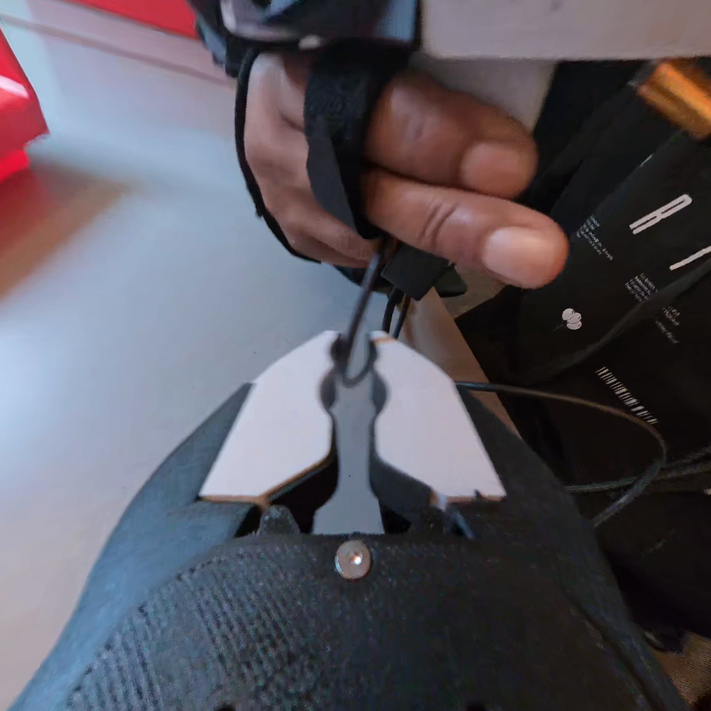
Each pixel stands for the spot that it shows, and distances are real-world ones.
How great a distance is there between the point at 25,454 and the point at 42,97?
0.339m

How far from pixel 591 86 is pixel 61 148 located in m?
0.365

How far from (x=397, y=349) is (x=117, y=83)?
1.486 ft

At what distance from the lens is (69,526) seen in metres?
0.132

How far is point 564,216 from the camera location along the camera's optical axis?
0.889 feet

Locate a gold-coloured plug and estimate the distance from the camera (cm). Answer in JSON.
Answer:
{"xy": [677, 96], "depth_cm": 5.8}

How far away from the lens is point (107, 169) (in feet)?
0.829

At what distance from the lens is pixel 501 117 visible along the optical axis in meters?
0.063

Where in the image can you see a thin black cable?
(356, 327)

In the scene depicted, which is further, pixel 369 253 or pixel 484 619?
pixel 369 253

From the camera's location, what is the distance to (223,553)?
0.165ft

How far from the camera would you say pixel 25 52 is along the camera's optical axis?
29.9 cm

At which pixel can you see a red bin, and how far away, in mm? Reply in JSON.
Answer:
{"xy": [15, 127], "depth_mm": 192}

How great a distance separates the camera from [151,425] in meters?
0.163

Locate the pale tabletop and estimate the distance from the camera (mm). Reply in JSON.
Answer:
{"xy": [115, 307], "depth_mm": 192}

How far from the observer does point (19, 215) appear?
0.664 ft

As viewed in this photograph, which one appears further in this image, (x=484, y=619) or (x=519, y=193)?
(x=519, y=193)

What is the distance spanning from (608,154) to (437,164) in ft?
0.910

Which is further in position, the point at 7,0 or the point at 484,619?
the point at 7,0

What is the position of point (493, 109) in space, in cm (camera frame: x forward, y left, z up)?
(6.3, -2.9, 5.2)

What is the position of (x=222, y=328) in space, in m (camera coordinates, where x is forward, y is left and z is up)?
(0.211, 0.094, 0.019)
